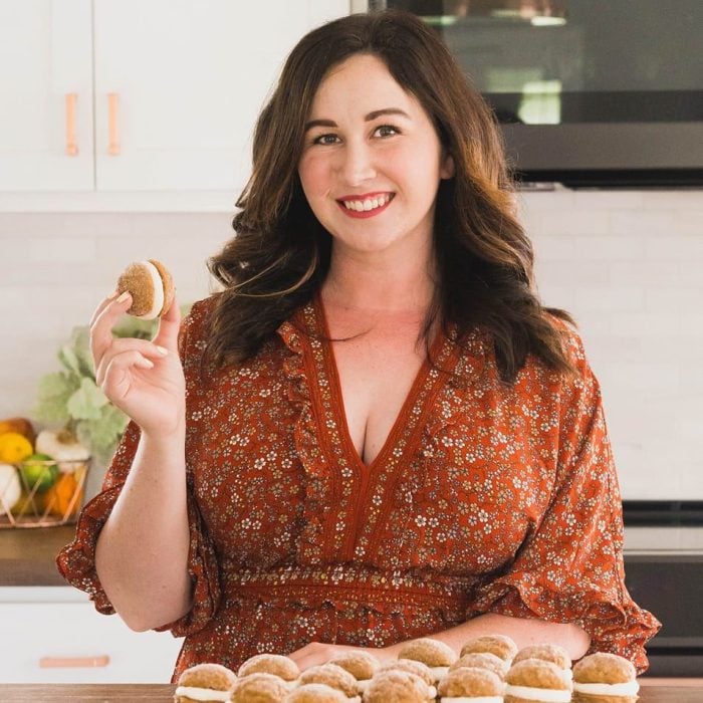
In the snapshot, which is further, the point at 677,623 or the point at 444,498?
the point at 677,623

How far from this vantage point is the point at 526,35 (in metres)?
3.77

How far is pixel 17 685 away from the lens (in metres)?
2.21

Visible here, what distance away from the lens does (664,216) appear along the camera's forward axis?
189 inches

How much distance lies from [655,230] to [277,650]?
2.49m

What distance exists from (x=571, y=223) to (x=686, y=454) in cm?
56

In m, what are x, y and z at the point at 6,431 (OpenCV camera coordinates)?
(-0.74, 0.17, 4.76)

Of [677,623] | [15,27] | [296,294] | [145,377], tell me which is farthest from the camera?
[15,27]

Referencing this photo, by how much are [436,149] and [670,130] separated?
1077 mm

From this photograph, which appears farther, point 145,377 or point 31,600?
point 31,600

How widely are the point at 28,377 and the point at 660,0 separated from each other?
1.97 metres

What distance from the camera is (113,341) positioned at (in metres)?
2.26

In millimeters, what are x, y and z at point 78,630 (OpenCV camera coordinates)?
(-496, 507, 4028)

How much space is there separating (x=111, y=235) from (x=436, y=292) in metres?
2.30

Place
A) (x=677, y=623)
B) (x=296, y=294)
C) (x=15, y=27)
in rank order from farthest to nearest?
(x=15, y=27) → (x=677, y=623) → (x=296, y=294)

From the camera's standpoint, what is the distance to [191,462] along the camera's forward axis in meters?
2.65

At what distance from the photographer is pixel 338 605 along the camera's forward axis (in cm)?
248

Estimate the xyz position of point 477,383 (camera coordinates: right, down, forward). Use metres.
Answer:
(0.15, 0.04, 2.70)

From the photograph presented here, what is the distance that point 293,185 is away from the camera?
2.83m

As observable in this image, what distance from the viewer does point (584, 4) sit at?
374 centimetres

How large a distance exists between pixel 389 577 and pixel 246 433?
25cm

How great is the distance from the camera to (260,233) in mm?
2907

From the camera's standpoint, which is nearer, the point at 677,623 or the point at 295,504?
the point at 295,504
